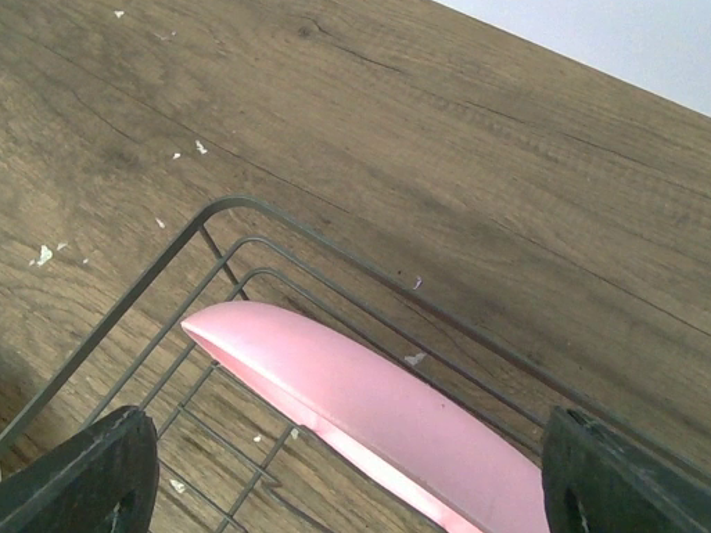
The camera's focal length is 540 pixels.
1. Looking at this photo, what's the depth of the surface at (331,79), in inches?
around 17.5 inches
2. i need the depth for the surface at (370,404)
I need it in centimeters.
around 14.4 centimeters
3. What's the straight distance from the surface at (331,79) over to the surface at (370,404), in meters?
around 0.357 meters
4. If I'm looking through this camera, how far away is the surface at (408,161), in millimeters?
around 409 millimeters
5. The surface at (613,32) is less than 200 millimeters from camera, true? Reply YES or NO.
NO
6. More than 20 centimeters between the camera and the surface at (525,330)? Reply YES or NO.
YES
